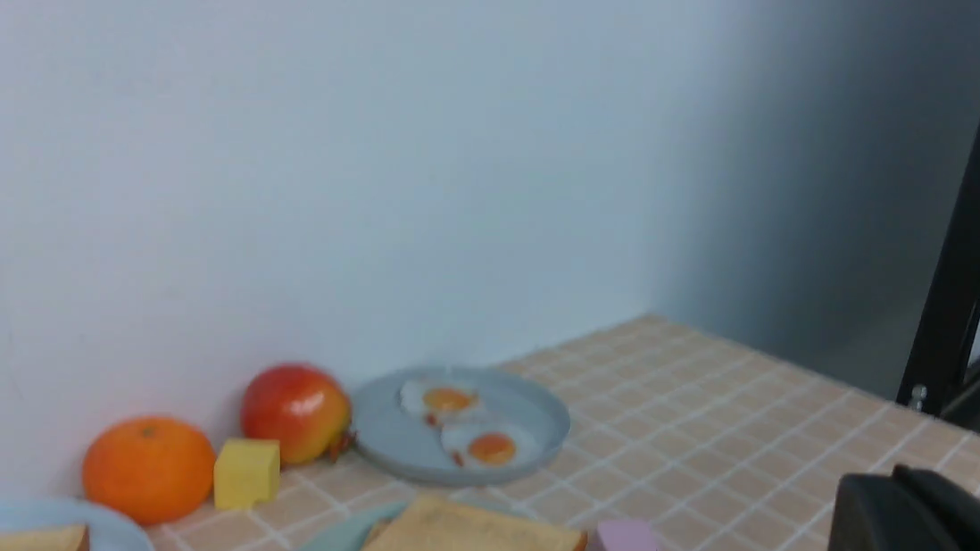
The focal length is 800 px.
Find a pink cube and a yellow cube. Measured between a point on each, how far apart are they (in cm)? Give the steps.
Pink cube: at (620, 546), depth: about 50.0 cm
Yellow cube: at (247, 465), depth: about 54.0 cm
Gap across the image: about 25.0 cm
Depth gap = 54.0 - 50.0 = 4.0 cm
Total distance = sqrt(gap across the image^2 + depth gap^2) = sqrt(25.0^2 + 4.0^2) = 25.3 cm
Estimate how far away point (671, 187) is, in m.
0.97
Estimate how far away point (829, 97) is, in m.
1.22
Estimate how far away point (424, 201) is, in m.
0.68
